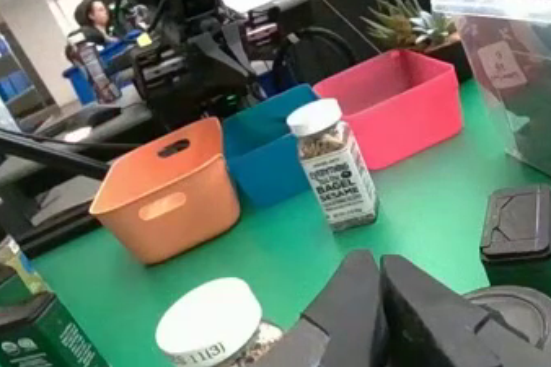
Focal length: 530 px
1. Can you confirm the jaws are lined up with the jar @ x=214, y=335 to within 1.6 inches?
No.
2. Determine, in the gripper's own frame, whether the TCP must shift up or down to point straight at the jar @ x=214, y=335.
Down.
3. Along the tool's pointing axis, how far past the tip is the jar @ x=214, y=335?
8.2 centimetres.
